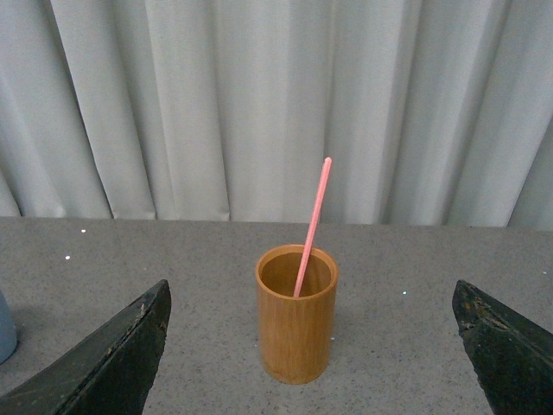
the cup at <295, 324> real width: 7.3 cm.
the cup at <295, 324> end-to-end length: 14.8 cm.
